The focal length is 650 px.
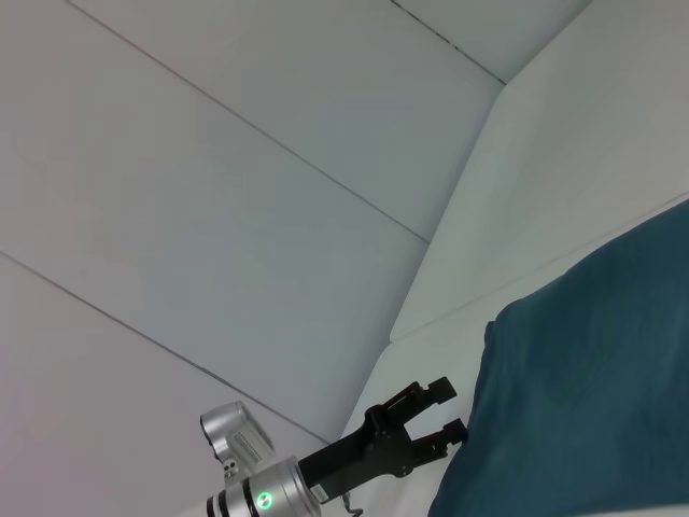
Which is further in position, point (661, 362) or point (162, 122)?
point (162, 122)

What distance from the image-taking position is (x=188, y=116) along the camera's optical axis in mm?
1060

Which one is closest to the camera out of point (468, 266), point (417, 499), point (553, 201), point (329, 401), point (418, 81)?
point (417, 499)

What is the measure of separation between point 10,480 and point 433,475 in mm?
576

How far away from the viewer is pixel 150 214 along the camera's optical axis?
1.008 m

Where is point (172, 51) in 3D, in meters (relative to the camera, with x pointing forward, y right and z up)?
(1.071, -0.290, 0.343)

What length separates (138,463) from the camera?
0.929m

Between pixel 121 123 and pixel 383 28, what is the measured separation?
516 millimetres

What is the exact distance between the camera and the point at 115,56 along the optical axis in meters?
1.037

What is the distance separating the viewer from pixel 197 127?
106.2 cm

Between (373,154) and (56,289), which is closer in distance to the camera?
(56,289)

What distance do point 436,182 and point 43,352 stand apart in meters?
0.710

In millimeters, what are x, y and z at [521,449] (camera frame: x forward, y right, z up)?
(528, 137, -152)

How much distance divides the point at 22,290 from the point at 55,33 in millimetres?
399

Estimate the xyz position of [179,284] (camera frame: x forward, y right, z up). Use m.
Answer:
(1.004, -0.264, -0.036)

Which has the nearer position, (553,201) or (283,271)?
(553,201)

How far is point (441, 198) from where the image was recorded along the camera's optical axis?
47.49 inches

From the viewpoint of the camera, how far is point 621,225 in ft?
1.926

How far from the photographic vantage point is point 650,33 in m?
0.784

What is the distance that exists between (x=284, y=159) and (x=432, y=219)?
11.44 inches

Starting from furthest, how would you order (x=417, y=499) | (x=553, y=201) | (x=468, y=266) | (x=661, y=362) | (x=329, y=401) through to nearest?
(x=329, y=401) > (x=468, y=266) > (x=553, y=201) > (x=417, y=499) > (x=661, y=362)

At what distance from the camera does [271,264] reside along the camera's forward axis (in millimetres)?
1064

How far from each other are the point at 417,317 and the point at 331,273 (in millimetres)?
188
